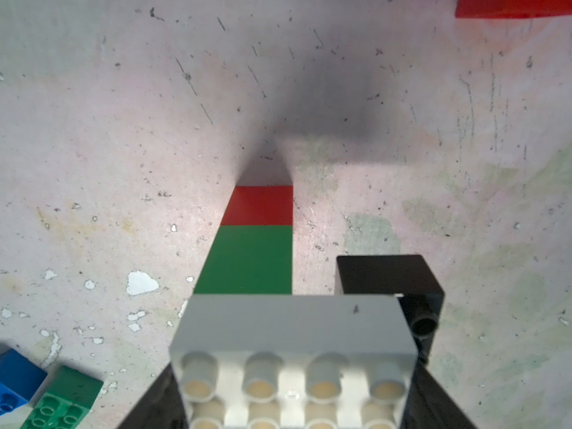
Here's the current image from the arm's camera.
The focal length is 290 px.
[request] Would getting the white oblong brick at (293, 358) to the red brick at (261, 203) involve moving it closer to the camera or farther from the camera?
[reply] farther
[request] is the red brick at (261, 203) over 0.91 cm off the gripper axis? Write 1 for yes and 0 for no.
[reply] 1
